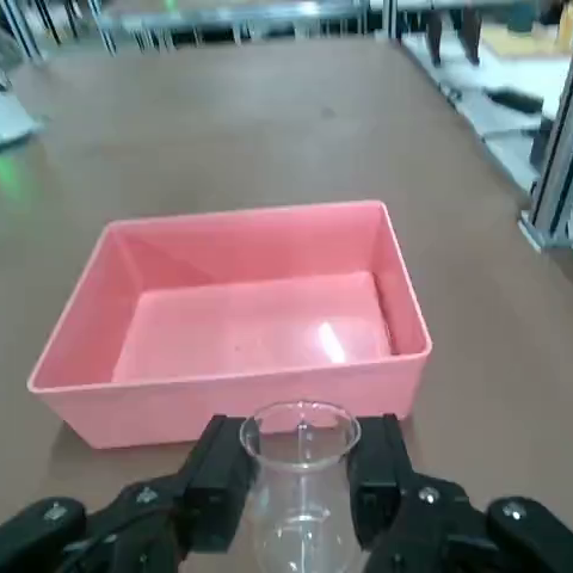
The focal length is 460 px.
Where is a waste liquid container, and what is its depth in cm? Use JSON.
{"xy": [241, 316], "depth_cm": 54.8}
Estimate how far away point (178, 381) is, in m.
0.354
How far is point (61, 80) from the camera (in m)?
1.287
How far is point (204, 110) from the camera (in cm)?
107.3
